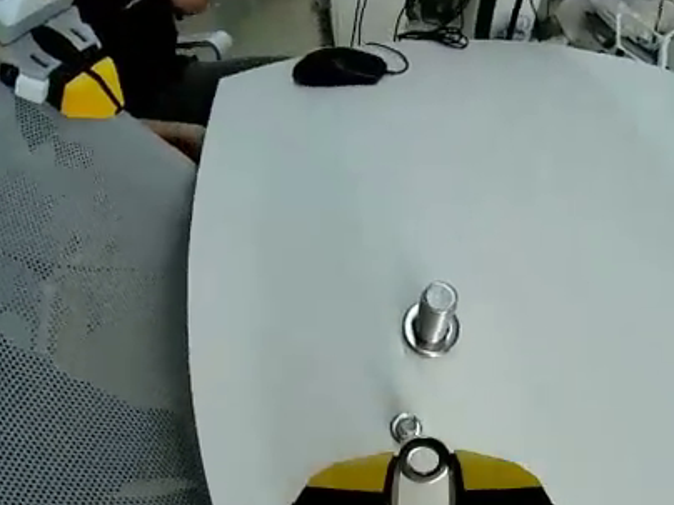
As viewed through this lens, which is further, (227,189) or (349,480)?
(227,189)

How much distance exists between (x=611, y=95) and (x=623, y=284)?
33.6 cm

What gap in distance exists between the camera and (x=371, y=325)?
23.9 cm

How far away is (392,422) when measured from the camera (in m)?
0.20

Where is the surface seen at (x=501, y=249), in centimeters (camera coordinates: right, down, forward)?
(12.8, -0.5, 25.6)

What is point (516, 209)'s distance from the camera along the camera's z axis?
0.27 meters

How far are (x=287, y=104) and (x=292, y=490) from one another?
386 mm

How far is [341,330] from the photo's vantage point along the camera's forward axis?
0.24 m

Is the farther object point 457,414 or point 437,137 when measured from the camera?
point 437,137

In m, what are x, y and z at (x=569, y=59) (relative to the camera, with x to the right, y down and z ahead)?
(0.347, -0.334, 0.417)

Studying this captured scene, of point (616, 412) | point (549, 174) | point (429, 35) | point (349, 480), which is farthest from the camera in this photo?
point (429, 35)

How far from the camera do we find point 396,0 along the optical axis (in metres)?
1.70

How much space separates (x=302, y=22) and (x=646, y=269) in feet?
9.69

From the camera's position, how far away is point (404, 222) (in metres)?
0.28

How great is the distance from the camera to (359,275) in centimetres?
26.1

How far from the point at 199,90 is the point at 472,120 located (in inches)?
28.52

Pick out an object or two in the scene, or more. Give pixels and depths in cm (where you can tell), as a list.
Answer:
- small threaded stud (406, 430): 19.7 cm
- grey mesh chair (20, 354)
- large stud (432, 319): 17.8 cm

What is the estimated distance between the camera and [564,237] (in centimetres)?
25.3
